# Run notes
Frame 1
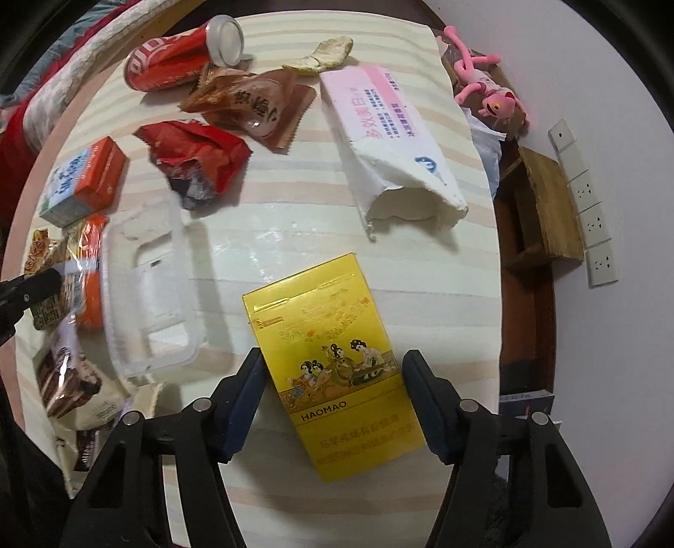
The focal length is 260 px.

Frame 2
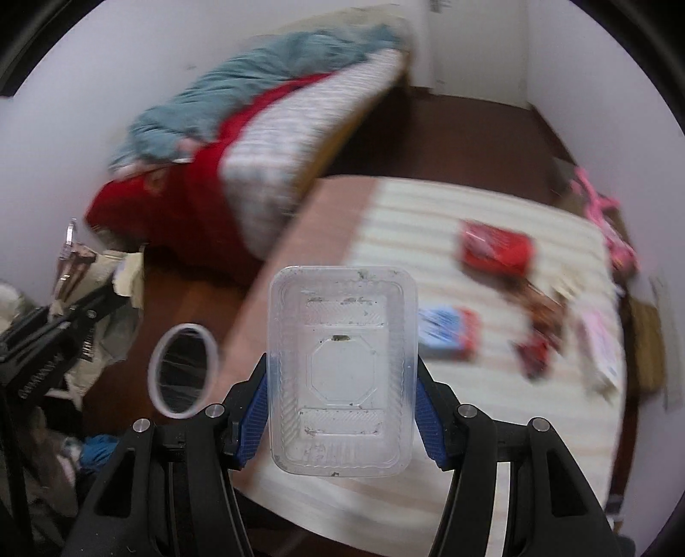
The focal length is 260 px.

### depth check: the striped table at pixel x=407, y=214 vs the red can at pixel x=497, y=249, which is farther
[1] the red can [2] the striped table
2

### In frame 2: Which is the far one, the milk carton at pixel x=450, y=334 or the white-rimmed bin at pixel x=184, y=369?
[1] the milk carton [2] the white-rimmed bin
2

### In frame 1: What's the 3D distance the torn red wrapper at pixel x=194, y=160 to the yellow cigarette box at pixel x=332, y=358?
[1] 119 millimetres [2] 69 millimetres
1

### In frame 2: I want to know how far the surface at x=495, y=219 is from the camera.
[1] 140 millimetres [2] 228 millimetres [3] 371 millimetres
3

